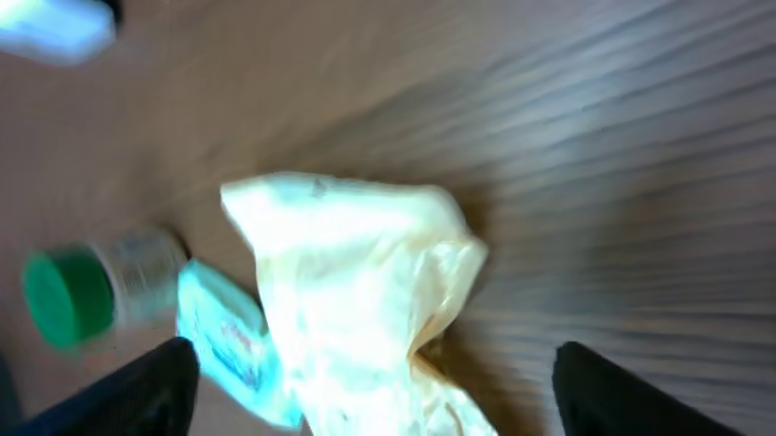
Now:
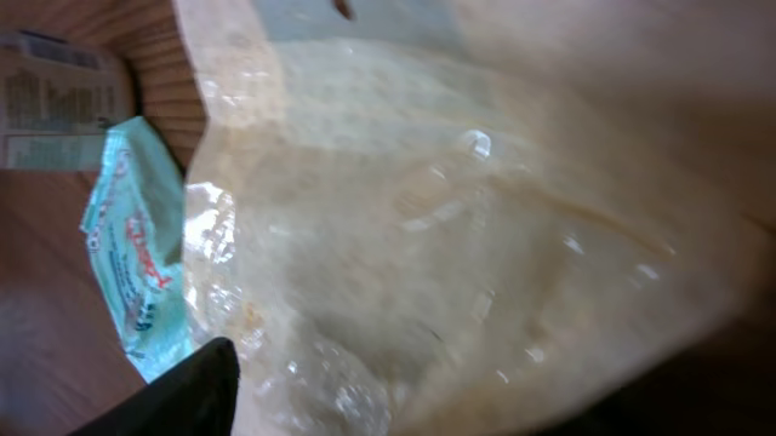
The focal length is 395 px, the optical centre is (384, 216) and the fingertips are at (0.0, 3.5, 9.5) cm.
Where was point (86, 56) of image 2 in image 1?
[151, 237]
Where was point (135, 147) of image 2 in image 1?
[201, 278]
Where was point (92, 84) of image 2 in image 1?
[161, 252]
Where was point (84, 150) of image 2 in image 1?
[167, 295]
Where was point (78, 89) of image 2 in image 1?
[155, 259]
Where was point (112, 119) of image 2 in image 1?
[178, 266]
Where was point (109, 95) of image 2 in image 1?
[171, 253]
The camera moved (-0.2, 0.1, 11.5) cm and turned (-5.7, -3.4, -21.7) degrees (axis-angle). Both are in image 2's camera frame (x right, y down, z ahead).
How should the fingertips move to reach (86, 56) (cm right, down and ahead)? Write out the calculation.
Same point in image 1: (151, 237)
Lens distortion: small
Without the rotation = (151, 237) rotated by (5.7, 3.4, 21.7) degrees = (195, 117)
Parallax in x = 195 - 86 = 109 px
Pixels from centre = 195 - 384 = -189 px
Depth = (focal length * move right - pixels from centre * move ahead) / parallax = (395 * (-0.2) - (-189) * 11.5) / 109 = (-79 - (-2173.5)) / 109 = 2094.5 / 109 = 19.2 cm
Right of the camera: about -14.7 cm
Down from the camera: about -7.9 cm
Offset = (right, down, depth) - fingertips = (-14.7, -7.9, 19.2) - (0.0, 3.5, 9.5) = (-14.7, -11.4, 9.7) cm
If I closed now, would that point be between the fingertips? no
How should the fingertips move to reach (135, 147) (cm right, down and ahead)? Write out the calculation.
Same point in image 1: (201, 278)
Lens distortion: small
Without the rotation = (201, 278) rotated by (5.7, 3.4, 21.7) degrees = (226, 173)
Parallax in x = 226 - 135 = 91 px
Pixels from centre = 226 - 384 = -158 px
Depth = (focal length * move right - pixels from centre * move ahead) / parallax = (395 * (-0.2) - (-158) * 11.5) / 91 = (-79 - (-1817)) / 91 = 1738 / 91 = 19.1 cm
Right of the camera: about -12.2 cm
Down from the camera: about -3.4 cm
Offset = (right, down, depth) - fingertips = (-12.2, -3.4, 19.1) - (0.0, 3.5, 9.5) = (-12.2, -6.9, 9.6) cm
If I closed now, would that point be between the fingertips? no
